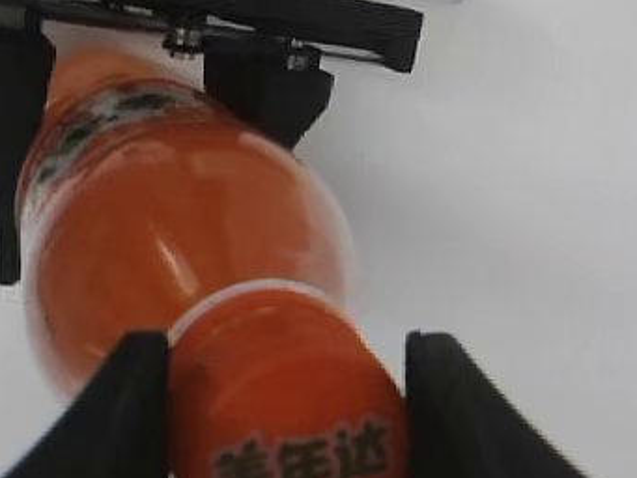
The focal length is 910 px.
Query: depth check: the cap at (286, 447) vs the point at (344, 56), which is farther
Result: point at (344, 56)
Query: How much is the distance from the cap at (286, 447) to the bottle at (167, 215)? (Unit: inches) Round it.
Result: 2
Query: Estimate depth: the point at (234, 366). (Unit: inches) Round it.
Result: 4
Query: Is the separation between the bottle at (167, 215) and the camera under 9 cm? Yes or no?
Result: No.
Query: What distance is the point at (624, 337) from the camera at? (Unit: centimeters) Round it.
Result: 42
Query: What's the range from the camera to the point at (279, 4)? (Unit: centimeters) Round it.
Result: 24
